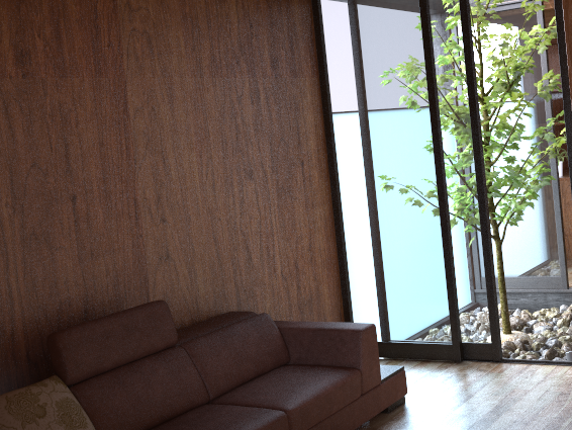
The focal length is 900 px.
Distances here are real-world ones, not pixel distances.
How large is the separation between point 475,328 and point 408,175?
97 centimetres

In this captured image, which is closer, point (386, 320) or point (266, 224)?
point (266, 224)

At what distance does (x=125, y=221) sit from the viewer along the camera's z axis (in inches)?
162

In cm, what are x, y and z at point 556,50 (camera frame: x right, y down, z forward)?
(293, -179, 949)

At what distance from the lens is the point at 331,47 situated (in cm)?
544

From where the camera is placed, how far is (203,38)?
181 inches

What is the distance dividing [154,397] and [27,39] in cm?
154

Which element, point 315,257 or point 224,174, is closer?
point 224,174

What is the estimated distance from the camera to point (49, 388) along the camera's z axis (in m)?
3.39

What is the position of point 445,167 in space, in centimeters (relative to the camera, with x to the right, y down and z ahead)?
(93, -28, 518)

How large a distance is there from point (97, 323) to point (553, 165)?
431 cm

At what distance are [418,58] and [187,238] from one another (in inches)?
68.9

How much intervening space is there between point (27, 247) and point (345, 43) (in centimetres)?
250

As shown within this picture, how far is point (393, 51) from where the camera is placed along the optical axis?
17.1 ft

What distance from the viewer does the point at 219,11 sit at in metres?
4.72

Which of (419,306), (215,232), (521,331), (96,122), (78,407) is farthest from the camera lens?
(521,331)

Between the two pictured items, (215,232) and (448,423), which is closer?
(448,423)

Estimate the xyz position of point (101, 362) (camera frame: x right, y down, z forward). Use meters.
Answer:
(-0.72, 0.58, 3.63)

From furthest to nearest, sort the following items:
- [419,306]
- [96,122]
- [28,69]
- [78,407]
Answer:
[419,306] → [96,122] → [28,69] → [78,407]

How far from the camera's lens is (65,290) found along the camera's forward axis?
3818mm

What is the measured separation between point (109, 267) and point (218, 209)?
0.81m

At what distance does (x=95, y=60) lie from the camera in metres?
3.99

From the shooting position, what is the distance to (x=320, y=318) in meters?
5.41
